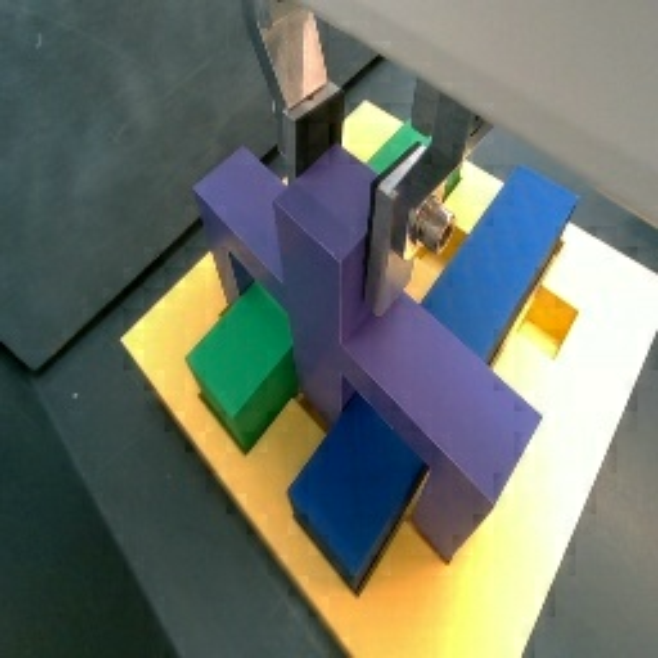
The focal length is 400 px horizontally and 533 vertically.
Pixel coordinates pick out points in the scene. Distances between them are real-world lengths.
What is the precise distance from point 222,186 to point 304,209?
73 millimetres

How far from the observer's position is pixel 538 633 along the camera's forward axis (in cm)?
20.6

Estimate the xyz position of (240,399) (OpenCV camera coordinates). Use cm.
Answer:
(-3.7, 2.3, 18.2)

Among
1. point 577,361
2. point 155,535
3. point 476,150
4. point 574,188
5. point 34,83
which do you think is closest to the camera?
point 577,361

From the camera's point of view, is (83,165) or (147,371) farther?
(83,165)

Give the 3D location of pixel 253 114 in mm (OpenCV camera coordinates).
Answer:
(-62, -150, 368)

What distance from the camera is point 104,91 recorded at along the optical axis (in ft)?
1.007

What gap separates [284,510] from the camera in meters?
0.189

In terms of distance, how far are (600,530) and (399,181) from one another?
21.4 cm

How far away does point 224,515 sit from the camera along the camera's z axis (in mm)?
242

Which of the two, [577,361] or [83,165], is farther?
[83,165]

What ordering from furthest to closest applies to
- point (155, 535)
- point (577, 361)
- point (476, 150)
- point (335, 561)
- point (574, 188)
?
point (476, 150) > point (574, 188) > point (155, 535) > point (577, 361) > point (335, 561)

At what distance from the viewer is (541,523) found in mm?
178

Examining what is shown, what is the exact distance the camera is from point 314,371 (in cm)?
18.0

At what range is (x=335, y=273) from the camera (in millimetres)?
122

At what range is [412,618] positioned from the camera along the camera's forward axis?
16.6 cm

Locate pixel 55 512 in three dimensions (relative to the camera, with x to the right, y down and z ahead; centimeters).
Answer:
(-14.4, 7.3, 21.5)

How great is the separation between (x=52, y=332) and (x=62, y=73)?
0.144 meters

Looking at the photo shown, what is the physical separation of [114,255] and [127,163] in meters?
0.056

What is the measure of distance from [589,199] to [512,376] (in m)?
0.206

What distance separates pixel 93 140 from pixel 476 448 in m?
0.317

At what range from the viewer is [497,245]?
21.4 cm

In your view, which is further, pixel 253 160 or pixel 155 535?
pixel 155 535
